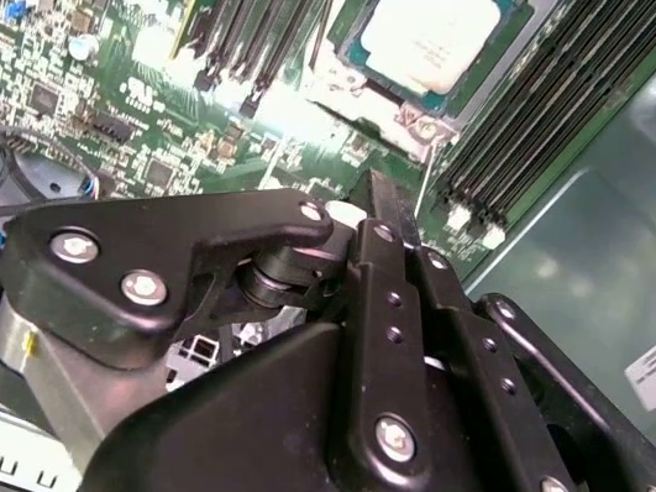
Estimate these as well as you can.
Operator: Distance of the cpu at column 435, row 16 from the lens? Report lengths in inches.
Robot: Somewhere near 7.3 in.
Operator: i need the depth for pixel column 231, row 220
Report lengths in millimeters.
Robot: I'd estimate 97 mm.
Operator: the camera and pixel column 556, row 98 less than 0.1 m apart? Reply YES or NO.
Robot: NO
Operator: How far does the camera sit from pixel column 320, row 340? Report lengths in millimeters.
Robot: Approximately 85 mm.
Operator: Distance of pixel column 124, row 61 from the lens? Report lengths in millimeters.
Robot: Estimated at 211 mm.
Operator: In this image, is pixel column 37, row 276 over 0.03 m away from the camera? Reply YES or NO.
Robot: YES
